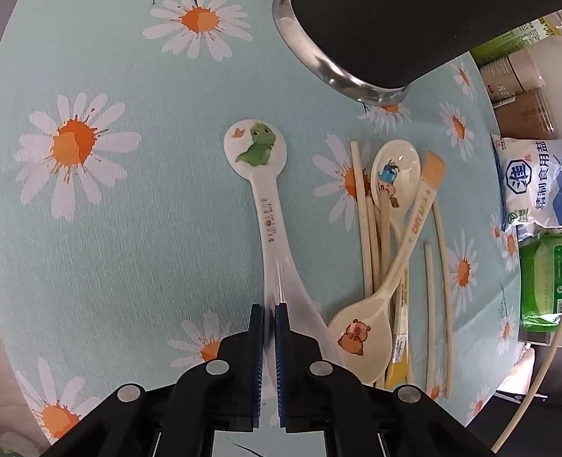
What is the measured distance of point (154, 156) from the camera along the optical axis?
0.113 metres

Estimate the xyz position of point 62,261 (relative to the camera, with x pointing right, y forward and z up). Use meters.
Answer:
(-0.091, 0.093, -0.013)

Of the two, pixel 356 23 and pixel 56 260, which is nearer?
pixel 56 260

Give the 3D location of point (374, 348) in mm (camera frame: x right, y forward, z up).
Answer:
(53, 144, -67)

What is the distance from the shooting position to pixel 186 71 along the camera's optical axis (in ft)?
0.399

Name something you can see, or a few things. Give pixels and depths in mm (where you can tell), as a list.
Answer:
- daisy tablecloth (108, 234): 103 mm
- blue-white salt bag (554, 182)
- green packet (542, 286)
- orange-tipped spatula (418, 215): 156 mm
- white dinosaur spoon (264, 191): 131 mm

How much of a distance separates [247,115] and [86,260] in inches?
3.96

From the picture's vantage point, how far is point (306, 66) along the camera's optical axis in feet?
0.498

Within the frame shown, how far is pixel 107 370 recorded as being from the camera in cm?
9.6

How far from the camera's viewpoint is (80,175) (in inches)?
3.89

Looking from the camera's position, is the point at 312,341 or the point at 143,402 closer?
the point at 143,402

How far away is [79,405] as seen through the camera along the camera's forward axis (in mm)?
87

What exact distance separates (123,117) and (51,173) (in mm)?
42

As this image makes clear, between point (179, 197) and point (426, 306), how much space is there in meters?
0.173

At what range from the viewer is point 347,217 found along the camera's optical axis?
152 millimetres

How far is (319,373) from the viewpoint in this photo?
0.075m

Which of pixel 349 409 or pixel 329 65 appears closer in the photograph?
pixel 349 409

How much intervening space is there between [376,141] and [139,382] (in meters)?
0.187
